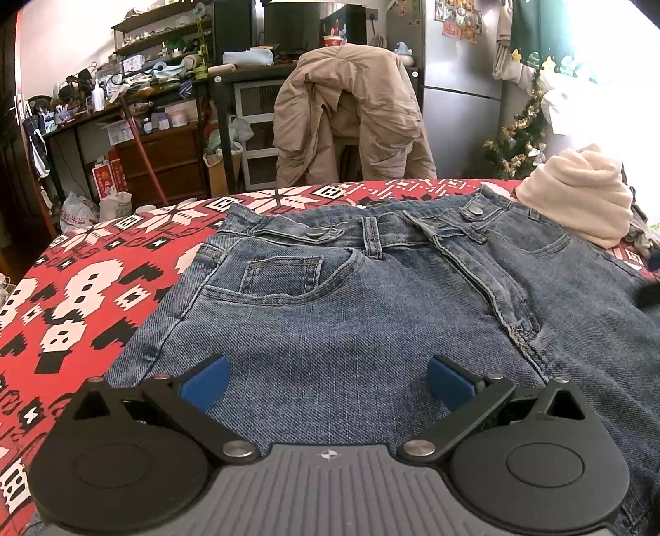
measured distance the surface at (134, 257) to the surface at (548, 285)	14.6 inches
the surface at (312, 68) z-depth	30.9 inches
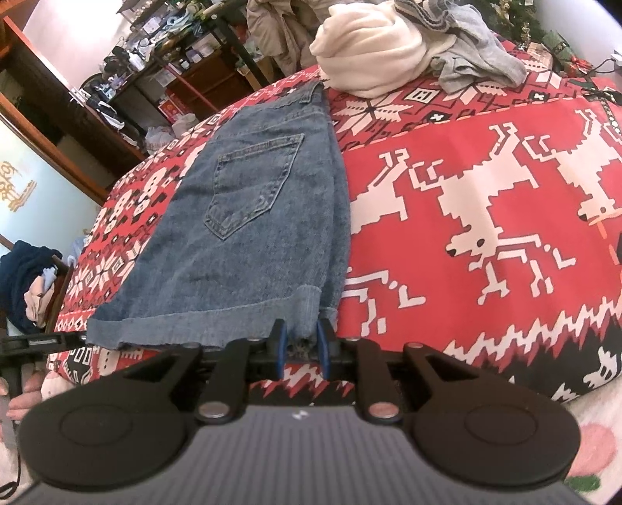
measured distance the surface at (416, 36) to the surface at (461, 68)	2.7 inches
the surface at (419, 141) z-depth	9.3 inches
